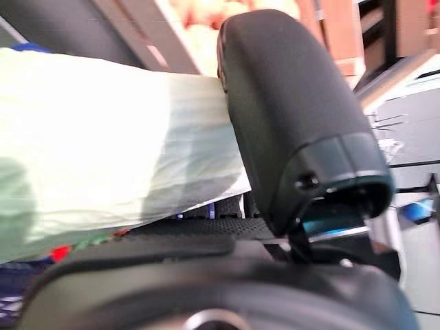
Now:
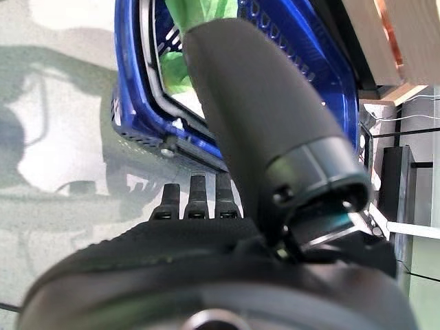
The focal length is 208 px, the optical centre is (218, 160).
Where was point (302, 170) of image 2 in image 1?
moved
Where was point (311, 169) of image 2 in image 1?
moved
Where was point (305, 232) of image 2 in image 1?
on the gripper
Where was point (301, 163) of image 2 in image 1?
moved
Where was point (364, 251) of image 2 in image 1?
on the gripper
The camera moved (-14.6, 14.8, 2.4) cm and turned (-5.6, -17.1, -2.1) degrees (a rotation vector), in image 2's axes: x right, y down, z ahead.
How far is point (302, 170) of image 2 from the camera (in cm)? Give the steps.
Same point in image 1: it moved, so can't triangulate
Depth by eye ~ 5.2 cm
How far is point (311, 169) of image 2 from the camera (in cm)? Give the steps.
Same point in image 1: it moved, so can't triangulate
Depth by eye ~ 5.2 cm
